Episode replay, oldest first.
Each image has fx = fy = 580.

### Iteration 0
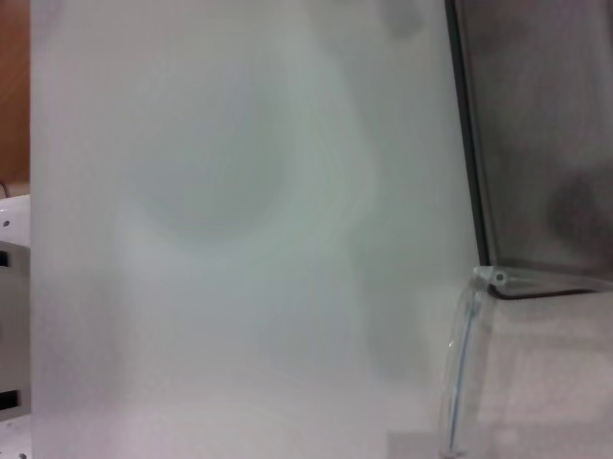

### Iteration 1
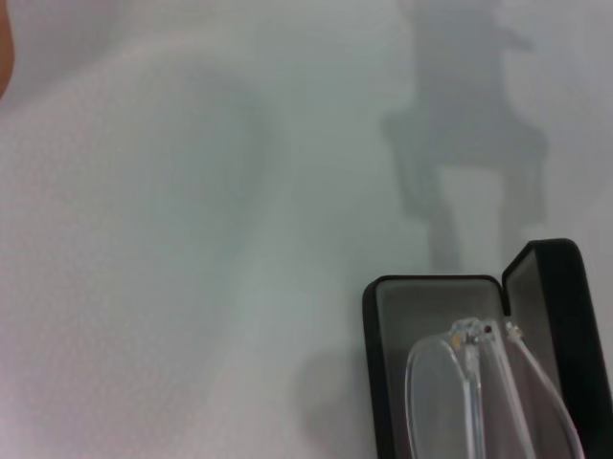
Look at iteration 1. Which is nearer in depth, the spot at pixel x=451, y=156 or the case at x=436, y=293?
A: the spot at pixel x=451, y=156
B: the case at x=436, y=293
B
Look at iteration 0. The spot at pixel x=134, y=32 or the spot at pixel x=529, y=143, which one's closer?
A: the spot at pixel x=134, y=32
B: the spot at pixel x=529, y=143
B
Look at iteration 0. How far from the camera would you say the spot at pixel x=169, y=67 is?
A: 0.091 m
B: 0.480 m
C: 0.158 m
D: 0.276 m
D
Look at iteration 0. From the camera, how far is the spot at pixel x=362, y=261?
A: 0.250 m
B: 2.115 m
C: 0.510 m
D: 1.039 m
A
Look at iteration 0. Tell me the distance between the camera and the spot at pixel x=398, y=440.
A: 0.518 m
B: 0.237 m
B
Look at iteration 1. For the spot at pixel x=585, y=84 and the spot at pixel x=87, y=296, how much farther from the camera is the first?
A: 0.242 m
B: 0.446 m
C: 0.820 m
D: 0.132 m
D
